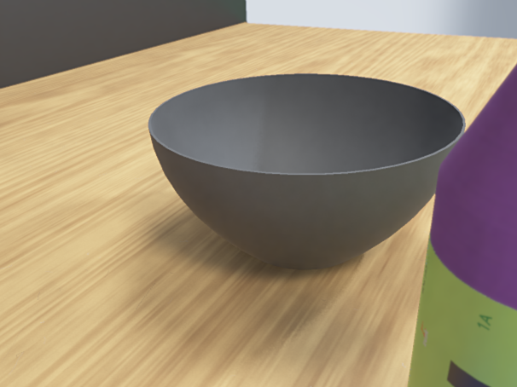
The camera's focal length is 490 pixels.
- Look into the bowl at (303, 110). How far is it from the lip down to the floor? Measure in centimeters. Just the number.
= 9.1
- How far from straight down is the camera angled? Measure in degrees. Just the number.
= 63
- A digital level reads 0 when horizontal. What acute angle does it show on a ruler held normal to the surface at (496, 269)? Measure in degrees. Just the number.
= 0
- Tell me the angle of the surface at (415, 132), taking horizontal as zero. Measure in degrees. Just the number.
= 68
